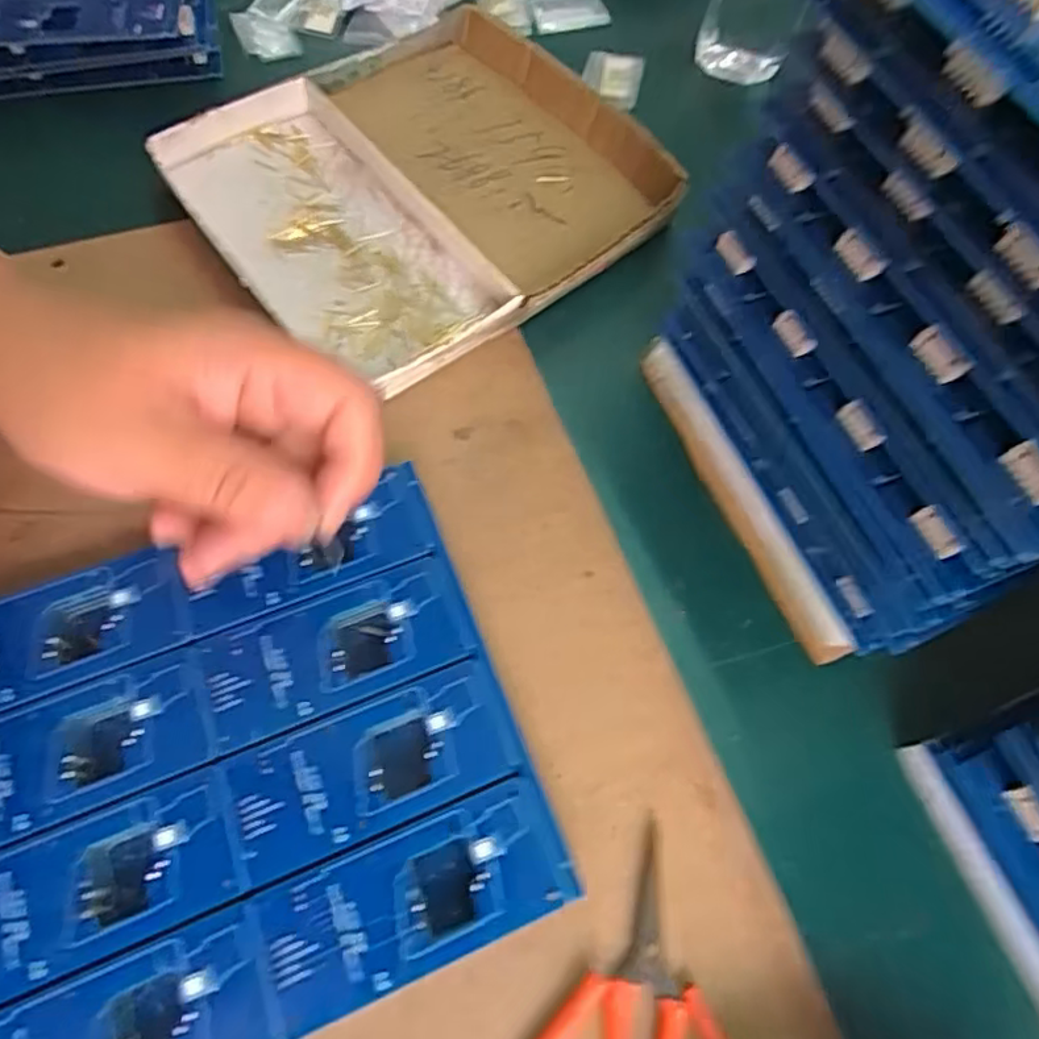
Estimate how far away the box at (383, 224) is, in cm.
39.1
